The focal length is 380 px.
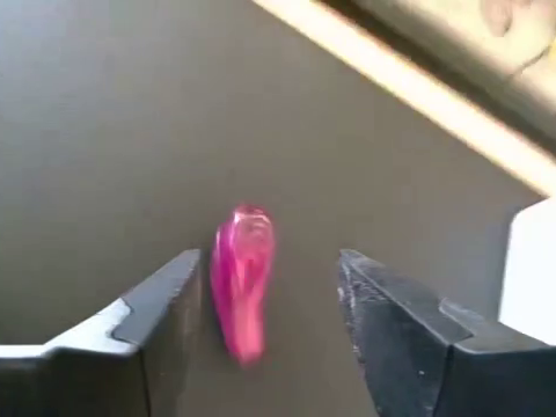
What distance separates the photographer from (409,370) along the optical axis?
7.2 cm

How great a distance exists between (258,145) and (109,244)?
10.1cm

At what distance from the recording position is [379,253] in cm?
24.0

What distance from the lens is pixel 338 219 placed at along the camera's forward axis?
233 mm

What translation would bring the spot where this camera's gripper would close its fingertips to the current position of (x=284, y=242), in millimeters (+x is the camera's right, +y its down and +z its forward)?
(3, 0, 104)

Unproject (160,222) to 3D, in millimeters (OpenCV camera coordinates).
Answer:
(-59, 7, 184)

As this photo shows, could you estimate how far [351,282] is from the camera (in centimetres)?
9.7

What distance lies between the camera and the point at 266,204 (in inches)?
8.44

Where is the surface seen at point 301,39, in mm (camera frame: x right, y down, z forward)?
(15, -112, 251)

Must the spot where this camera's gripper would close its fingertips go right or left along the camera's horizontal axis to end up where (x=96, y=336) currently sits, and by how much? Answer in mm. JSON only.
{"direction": "left", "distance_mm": 29}

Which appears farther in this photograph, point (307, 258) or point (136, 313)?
point (307, 258)

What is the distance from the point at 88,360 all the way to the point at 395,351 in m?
0.058

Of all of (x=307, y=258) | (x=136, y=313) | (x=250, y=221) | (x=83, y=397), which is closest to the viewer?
(x=83, y=397)

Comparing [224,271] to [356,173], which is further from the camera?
[356,173]

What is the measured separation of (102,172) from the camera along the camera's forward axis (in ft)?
0.568

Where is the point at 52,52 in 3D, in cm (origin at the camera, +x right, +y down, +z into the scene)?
(-10.9, -7.6, 17.2)

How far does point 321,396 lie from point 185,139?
0.511 ft

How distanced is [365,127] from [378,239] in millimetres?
77

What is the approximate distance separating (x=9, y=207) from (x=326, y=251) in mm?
162

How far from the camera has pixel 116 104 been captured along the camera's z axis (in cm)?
18.2

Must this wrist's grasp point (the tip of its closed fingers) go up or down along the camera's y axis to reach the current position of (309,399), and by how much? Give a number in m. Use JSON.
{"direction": "down", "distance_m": 0.082}

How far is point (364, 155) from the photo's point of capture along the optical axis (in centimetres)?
25.6

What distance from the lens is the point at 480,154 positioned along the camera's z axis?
299mm

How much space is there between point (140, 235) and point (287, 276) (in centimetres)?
8.2

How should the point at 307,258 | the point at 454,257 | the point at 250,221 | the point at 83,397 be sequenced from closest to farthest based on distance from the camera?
the point at 83,397 < the point at 250,221 < the point at 307,258 < the point at 454,257

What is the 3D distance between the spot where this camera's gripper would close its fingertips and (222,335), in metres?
0.094

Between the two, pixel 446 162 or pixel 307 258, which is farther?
pixel 446 162
